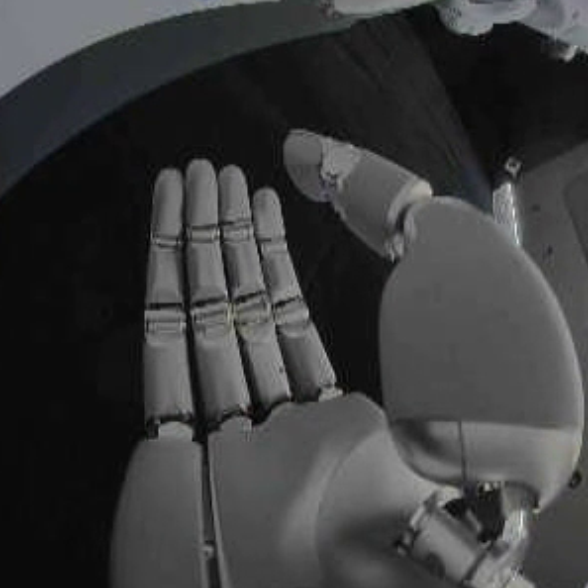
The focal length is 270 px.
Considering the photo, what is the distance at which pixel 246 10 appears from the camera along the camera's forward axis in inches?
10.45

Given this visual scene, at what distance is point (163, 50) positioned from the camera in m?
0.223

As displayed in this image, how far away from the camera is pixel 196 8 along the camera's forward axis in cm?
20.2

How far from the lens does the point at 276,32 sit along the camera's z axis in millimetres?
378

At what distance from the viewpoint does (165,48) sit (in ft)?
0.729
